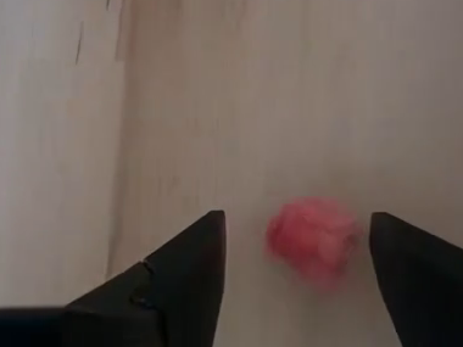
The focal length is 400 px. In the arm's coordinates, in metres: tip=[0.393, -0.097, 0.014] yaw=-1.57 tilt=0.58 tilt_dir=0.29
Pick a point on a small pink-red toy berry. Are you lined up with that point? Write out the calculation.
Small pink-red toy berry: pixel (311, 241)
Going straight down, the gripper lands at: (303, 235)
Gap right in the image ≈ 0.003 m
Gap up in the image ≈ -0.002 m
Image right, in the arm's axes = (cos(yaw), sin(yaw)) = (cos(-1.57), sin(-1.57)) = (0.001, -1.000)
Image up, in the arm's axes = (-sin(yaw), cos(yaw)) = (1.000, 0.001)
Move = gap right × image right + gap up × image up = 0.003 × (0.001, -1.000) + (-0.002) × (1.000, 0.001) = (-0.002, -0.003) m
Goal = tip + move = (0.393, -0.097) + (-0.002, -0.003) = (0.391, -0.100) m
Length of the move = √((-0.002)² + (-0.003)²) = 0.004 m
Lined up (within 0.02 m)? 0.004 < 0.02, so yes
